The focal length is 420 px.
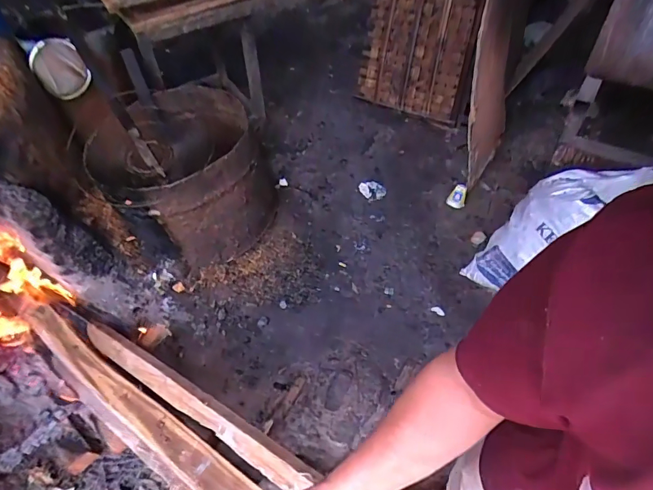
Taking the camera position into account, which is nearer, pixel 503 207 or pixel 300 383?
pixel 300 383

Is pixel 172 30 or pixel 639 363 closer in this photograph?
pixel 639 363

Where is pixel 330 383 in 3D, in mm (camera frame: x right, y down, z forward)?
(12, 419, 1277)

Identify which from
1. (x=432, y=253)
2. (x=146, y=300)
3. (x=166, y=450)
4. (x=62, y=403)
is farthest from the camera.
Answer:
(x=432, y=253)

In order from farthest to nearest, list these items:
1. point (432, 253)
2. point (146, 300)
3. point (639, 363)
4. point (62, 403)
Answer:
point (432, 253)
point (146, 300)
point (62, 403)
point (639, 363)

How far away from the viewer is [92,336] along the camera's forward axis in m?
1.258

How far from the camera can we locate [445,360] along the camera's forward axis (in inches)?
17.16

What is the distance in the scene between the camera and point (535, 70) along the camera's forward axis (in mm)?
2134

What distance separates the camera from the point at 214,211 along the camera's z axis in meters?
1.350

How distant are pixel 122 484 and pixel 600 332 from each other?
1261 millimetres

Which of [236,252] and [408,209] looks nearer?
[236,252]

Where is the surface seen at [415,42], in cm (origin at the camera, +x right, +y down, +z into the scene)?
(39.8, -90.5, 187.7)

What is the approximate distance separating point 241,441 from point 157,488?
15.05 inches

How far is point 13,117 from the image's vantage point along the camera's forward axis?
4.083 feet

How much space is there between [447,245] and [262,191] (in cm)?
72.9

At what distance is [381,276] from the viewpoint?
1526 mm

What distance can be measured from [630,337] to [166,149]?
131.3 cm

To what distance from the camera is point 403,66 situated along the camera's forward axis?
1949mm

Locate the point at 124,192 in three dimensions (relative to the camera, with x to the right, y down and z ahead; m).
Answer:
(-0.570, -0.147, 1.186)

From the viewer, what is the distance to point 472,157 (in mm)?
1661

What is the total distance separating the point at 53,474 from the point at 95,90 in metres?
1.180

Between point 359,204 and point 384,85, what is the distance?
662 millimetres

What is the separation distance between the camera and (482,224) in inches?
65.79
